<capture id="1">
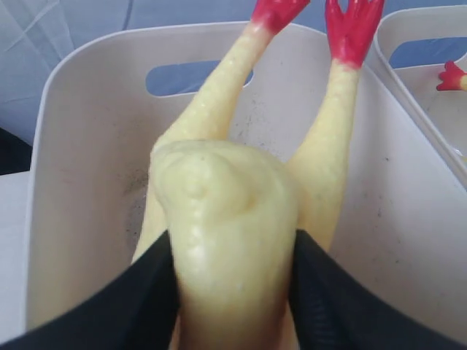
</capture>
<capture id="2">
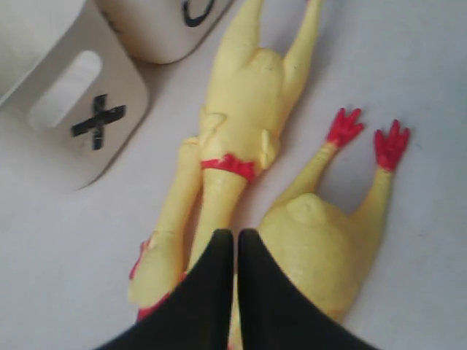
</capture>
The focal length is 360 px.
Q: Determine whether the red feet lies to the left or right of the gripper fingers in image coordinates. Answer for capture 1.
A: right
